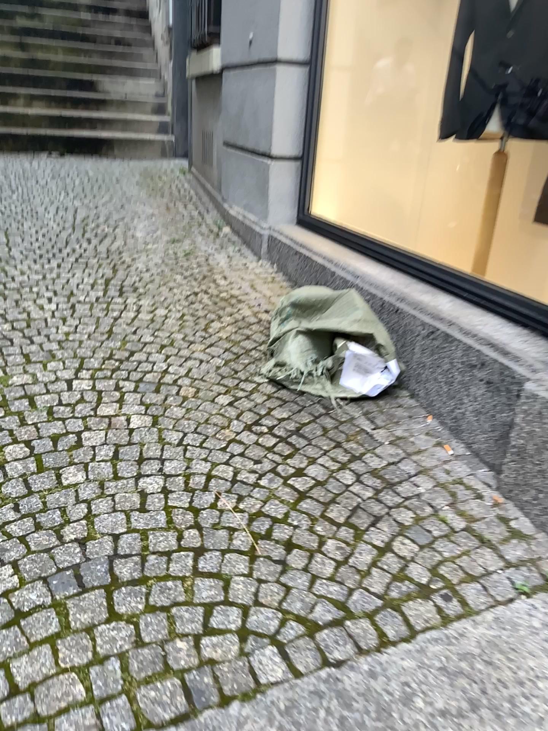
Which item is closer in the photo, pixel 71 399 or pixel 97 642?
pixel 97 642

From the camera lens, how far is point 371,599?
1.17 m

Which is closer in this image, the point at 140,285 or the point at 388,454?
the point at 388,454

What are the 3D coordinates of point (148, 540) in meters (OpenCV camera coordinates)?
(-0.26, 0.37, 1.25)

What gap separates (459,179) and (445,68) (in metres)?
0.48

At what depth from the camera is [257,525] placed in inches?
51.8

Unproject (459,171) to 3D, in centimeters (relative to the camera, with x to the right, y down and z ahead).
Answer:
(86, -86, 283)

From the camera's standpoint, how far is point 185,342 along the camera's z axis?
2098mm

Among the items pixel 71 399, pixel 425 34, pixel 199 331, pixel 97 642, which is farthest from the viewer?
pixel 425 34

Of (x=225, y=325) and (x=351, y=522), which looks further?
(x=225, y=325)

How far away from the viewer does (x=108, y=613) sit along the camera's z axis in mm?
1083

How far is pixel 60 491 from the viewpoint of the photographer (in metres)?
1.37

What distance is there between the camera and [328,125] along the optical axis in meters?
2.88

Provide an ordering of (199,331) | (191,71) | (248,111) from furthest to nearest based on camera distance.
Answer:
(191,71)
(248,111)
(199,331)

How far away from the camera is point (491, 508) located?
55.8 inches

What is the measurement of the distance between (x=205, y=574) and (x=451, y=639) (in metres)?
0.47

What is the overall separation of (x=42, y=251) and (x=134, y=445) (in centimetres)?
164

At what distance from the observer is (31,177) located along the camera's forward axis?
4184 millimetres

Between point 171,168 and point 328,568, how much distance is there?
4.06m

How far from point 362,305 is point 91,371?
2.84 feet

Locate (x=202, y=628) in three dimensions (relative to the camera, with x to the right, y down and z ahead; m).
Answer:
(-0.12, 0.48, 1.07)

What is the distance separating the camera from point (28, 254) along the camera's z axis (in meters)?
2.79

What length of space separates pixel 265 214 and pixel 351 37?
2.92 feet
